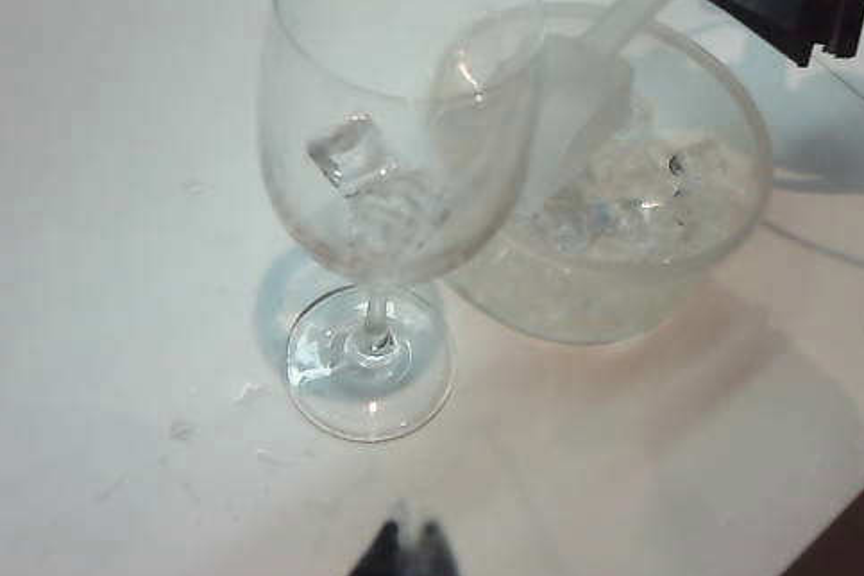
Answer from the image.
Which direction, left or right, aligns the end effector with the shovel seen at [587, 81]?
right
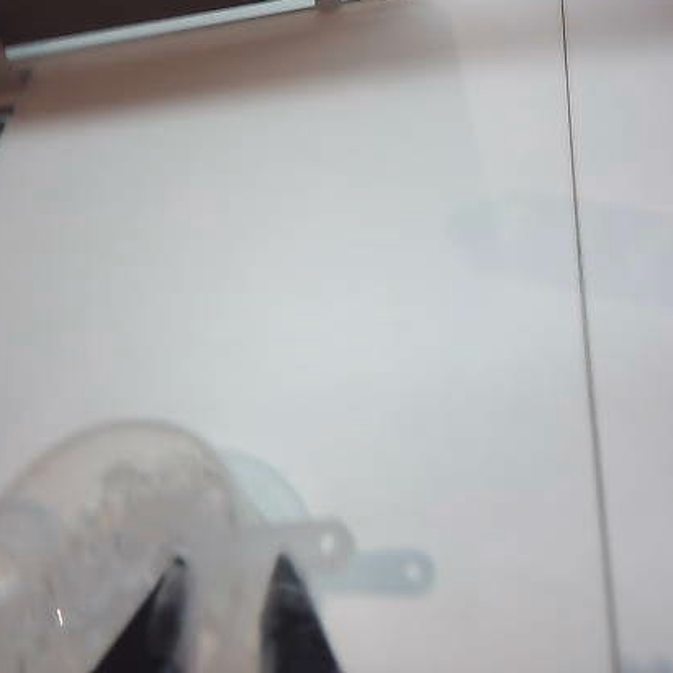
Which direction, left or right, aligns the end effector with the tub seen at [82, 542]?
left
